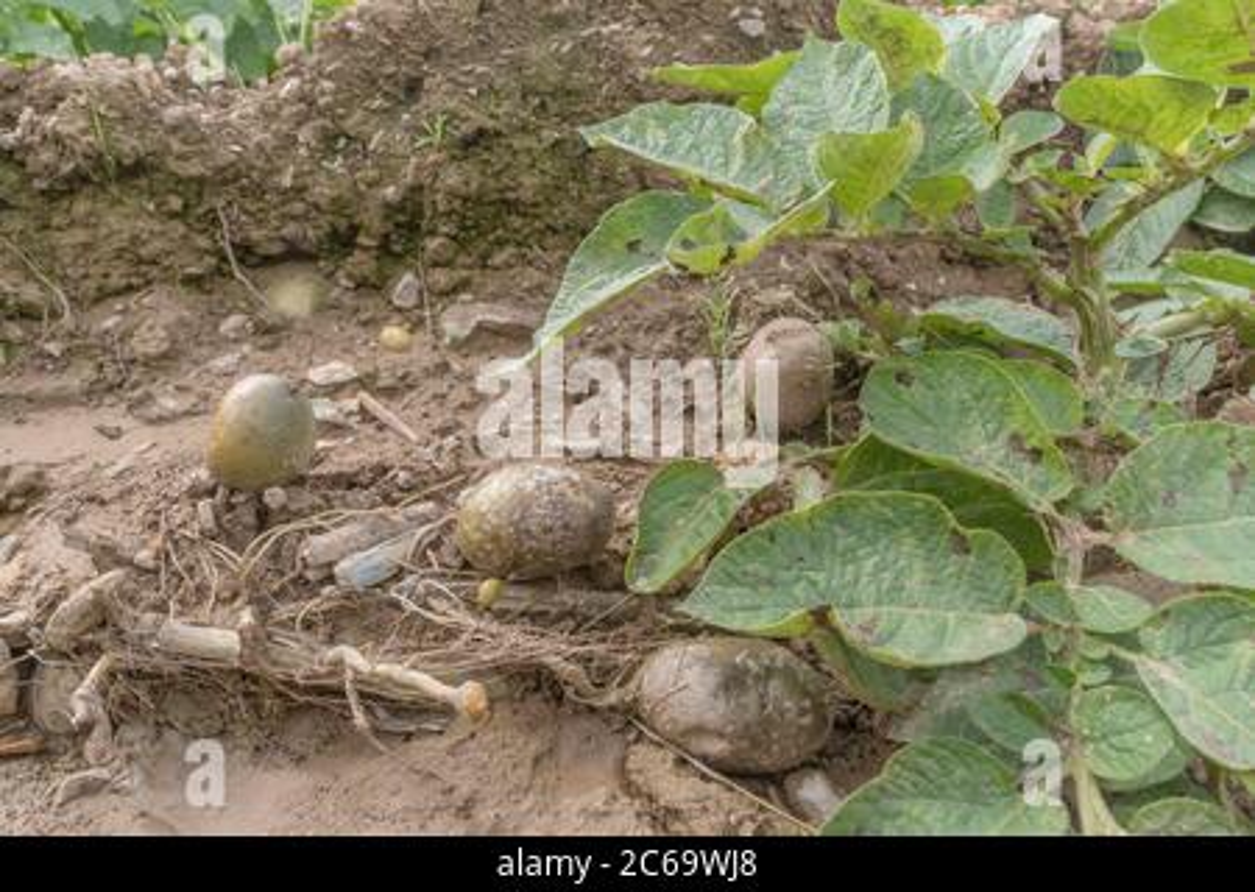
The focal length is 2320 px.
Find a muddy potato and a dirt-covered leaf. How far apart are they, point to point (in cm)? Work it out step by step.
Muddy potato: pixel (734, 703), depth ≈ 82.6 cm
Dirt-covered leaf: pixel (874, 581), depth ≈ 78.4 cm
Difference in the image plane ≈ 6.5 cm
Depth difference = 82.6 − 78.4 = 4.2 cm
Straight-line distance = √(difference in the image plane² + depth difference²) = √(6.5² + 4.2²) = 7.7 cm
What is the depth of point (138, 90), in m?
1.097
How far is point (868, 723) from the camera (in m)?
0.857
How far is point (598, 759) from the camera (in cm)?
85.7
